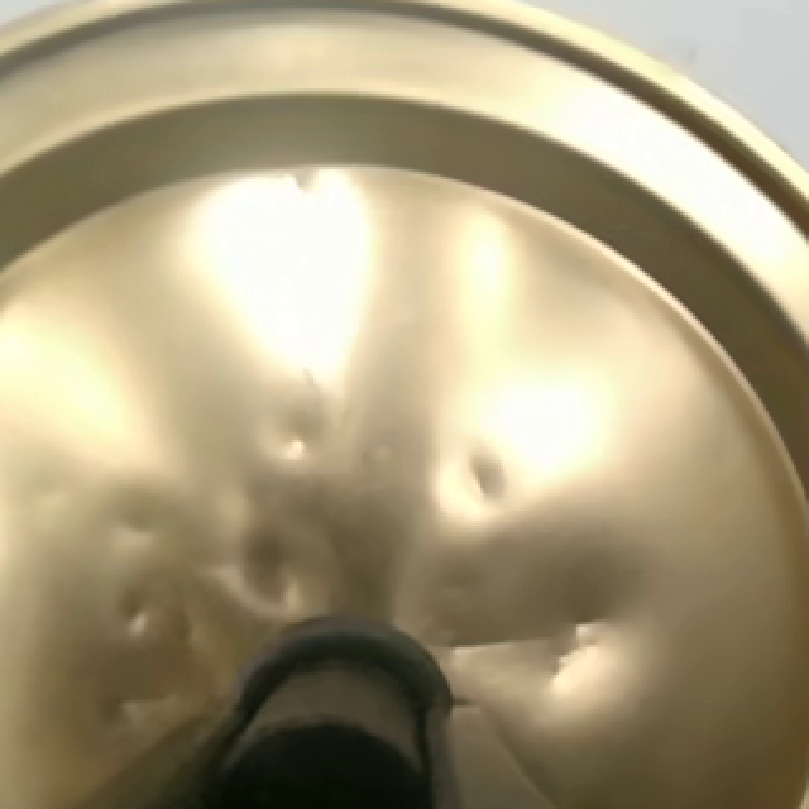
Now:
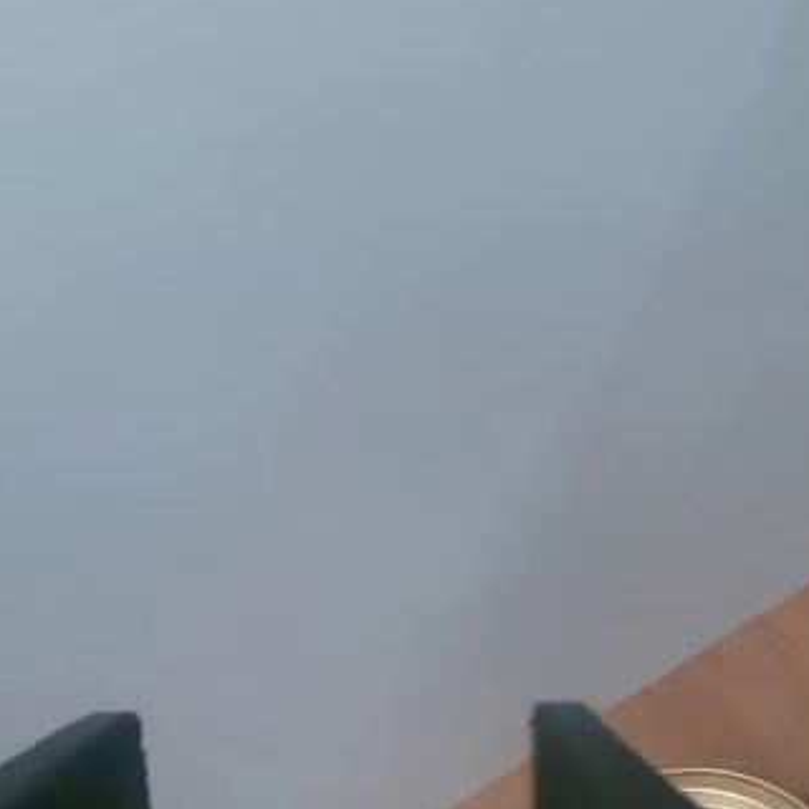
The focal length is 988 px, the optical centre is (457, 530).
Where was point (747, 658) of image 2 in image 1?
out of view
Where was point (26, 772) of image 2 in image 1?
on the gripper
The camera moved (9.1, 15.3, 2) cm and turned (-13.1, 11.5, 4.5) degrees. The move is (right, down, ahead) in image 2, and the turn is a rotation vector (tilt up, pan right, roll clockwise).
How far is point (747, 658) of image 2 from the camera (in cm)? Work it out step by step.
Same point in image 1: out of view, so can't triangulate
Depth by eye: about 65.6 cm
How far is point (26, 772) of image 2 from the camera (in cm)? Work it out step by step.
Same point in image 1: it moves with the camera, so can't triangulate
Depth by eye: about 9.5 cm
